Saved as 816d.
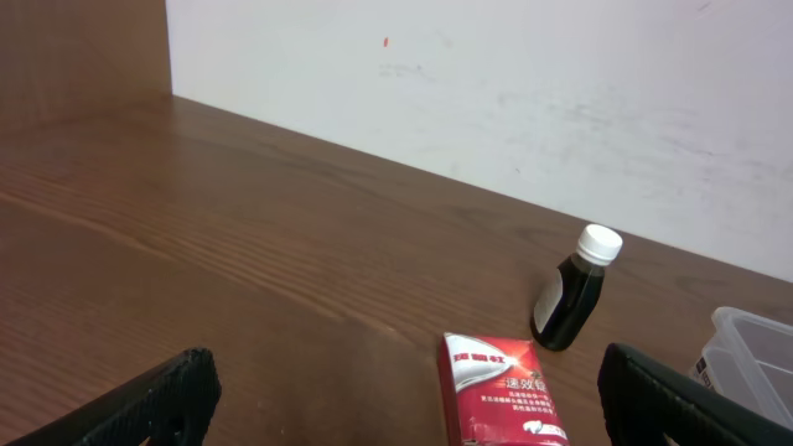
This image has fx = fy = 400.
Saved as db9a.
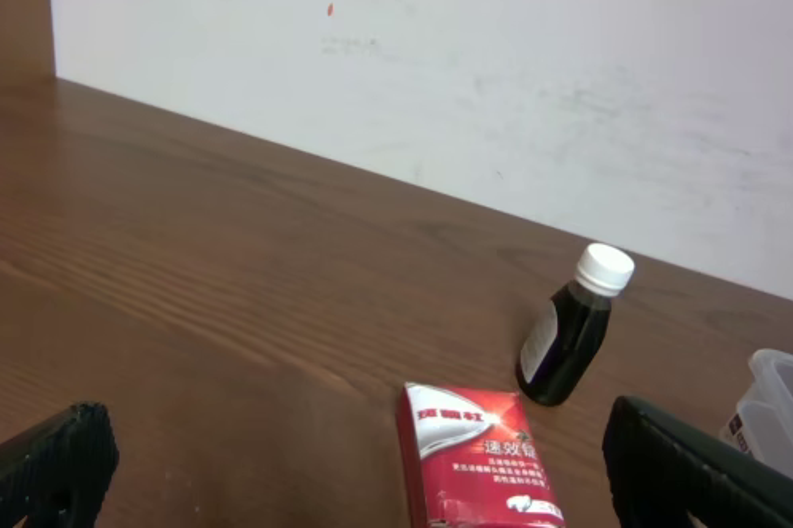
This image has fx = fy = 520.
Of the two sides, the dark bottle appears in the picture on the right.
